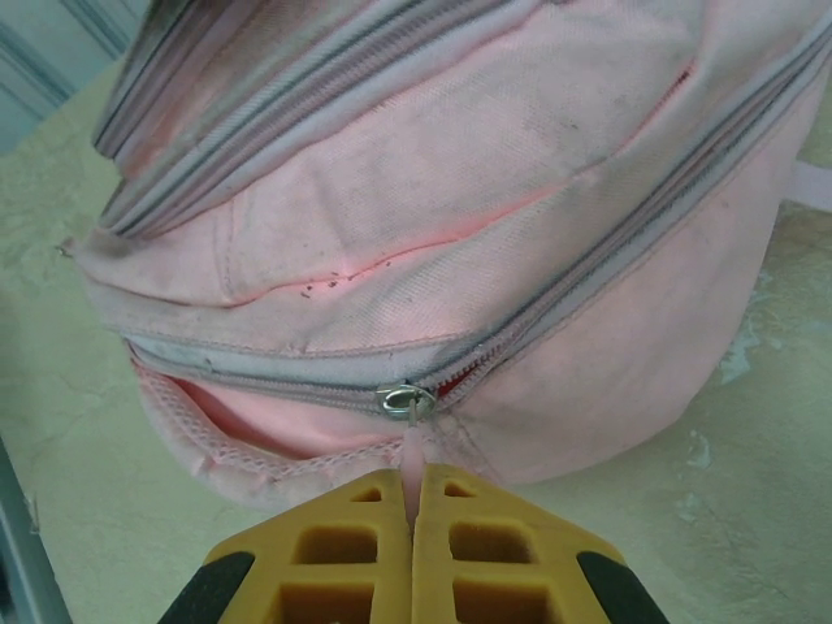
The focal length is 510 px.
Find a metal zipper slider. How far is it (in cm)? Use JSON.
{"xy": [394, 397], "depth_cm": 11.0}
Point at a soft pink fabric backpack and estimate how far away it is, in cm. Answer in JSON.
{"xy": [486, 213], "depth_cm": 10.6}
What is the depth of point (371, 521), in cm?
7.2
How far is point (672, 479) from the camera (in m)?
0.205
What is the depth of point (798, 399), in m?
0.205
